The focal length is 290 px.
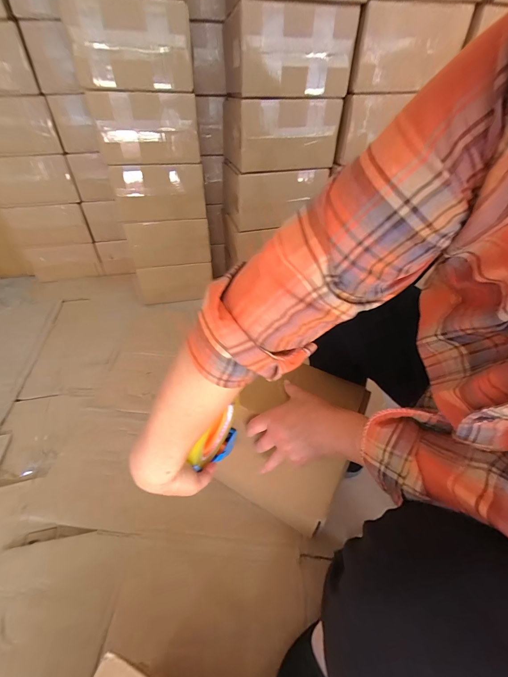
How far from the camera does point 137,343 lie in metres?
0.90

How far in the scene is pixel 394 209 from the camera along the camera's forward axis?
0.16 metres

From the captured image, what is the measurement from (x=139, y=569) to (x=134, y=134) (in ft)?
3.16

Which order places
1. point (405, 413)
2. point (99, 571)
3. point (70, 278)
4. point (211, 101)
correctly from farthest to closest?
point (70, 278) > point (211, 101) > point (99, 571) > point (405, 413)

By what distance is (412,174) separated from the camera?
0.15m

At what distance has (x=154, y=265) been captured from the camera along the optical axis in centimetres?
98.1

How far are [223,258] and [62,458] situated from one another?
88.1cm

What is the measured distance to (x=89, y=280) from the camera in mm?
1218

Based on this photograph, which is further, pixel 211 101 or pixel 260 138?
pixel 211 101

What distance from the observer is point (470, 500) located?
0.751 ft

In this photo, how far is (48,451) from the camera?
65.6 cm

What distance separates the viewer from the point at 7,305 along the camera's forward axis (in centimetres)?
107.1

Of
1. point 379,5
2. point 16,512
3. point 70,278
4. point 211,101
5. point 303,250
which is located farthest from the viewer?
point 70,278

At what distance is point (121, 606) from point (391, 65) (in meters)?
1.26

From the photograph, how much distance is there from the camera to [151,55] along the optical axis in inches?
26.29

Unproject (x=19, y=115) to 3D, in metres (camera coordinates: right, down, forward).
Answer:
(-0.719, -0.683, 0.863)

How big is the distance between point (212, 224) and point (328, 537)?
0.98 m

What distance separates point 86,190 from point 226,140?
52.7 centimetres

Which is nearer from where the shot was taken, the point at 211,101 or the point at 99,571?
the point at 99,571

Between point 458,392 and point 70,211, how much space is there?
1.28 metres

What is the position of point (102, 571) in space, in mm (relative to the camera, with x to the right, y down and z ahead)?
(-257, 394, 495)

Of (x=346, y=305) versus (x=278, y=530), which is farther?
(x=278, y=530)

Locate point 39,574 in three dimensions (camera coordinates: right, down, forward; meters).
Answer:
(-0.361, 0.395, 0.489)
